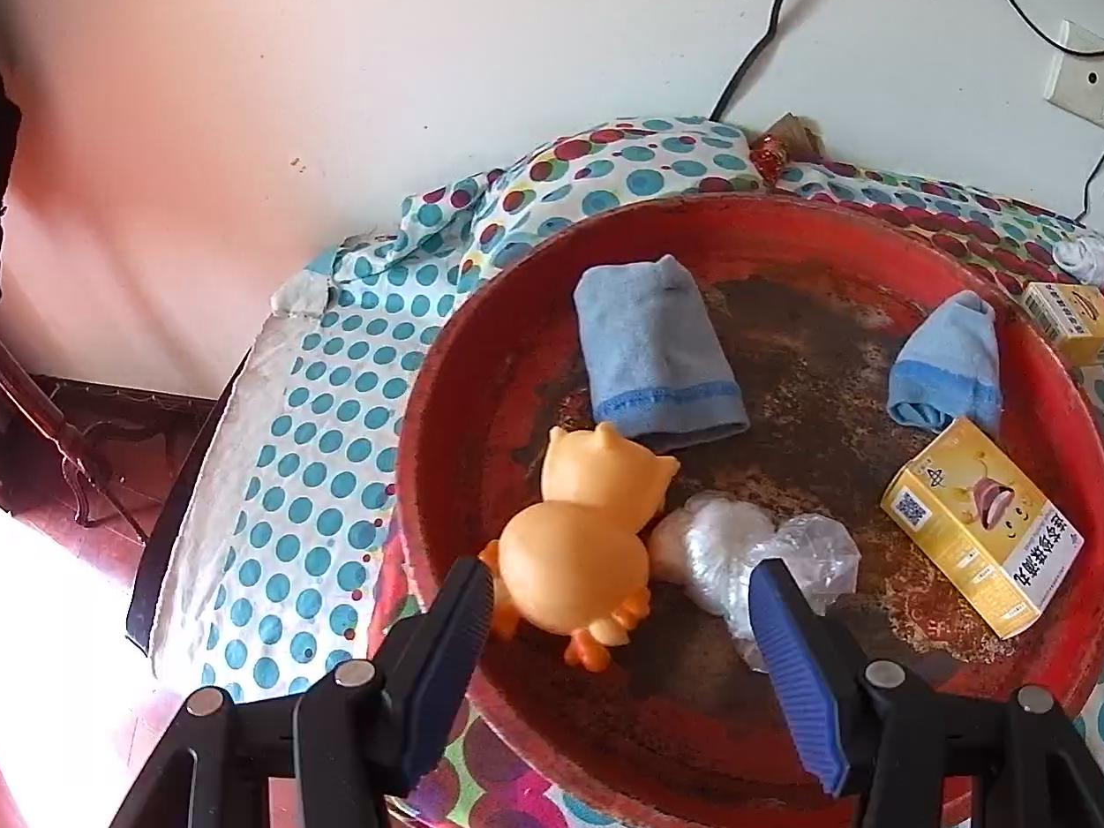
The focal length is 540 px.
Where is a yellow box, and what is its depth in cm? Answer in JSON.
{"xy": [978, 518], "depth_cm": 17.6}
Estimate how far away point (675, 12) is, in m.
0.332
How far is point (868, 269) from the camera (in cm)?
30.2
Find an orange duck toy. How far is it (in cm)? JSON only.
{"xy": [571, 561], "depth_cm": 16.3}
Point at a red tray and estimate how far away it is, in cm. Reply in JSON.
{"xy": [673, 741], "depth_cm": 16.4}
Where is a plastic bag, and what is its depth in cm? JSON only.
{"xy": [713, 542], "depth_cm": 17.2}
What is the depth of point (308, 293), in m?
0.513
